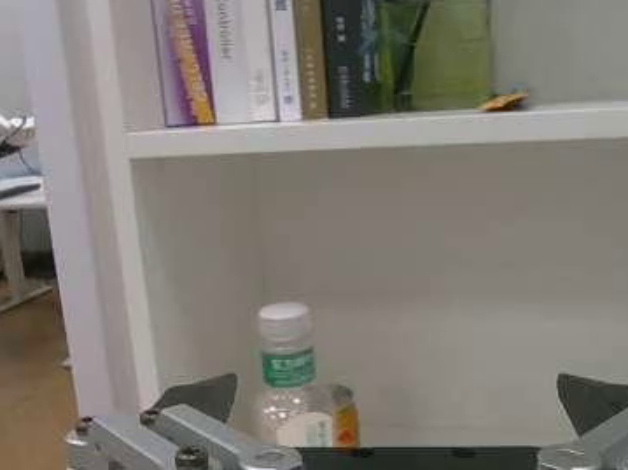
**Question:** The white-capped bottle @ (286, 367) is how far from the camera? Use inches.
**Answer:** around 20.7in

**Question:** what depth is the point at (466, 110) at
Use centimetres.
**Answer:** around 49.8cm

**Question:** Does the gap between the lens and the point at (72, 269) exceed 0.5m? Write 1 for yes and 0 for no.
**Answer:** 1

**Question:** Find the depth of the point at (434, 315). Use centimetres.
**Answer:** around 71.3cm

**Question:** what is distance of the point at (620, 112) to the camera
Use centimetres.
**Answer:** around 40.6cm

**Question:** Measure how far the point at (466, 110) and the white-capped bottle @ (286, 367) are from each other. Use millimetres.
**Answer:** around 235mm

